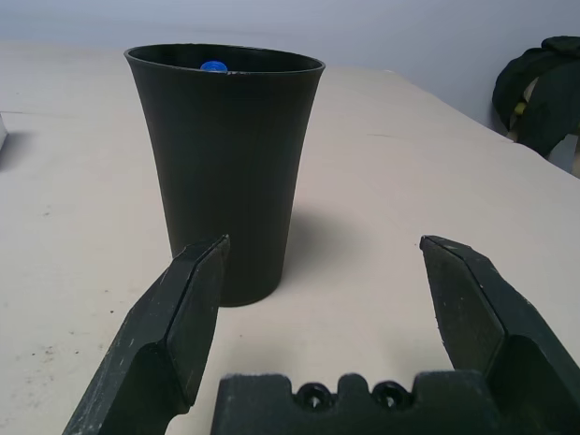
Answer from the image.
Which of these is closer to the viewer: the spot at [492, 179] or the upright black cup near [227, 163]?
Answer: the upright black cup near [227, 163]
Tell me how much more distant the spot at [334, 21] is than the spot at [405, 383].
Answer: 95.5 centimeters
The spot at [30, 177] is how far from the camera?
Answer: 29.0 centimeters
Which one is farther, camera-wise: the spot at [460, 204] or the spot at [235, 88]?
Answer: the spot at [460, 204]
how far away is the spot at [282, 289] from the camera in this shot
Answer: 20.0 centimeters
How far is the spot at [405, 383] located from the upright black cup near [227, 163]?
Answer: 11.7 centimeters
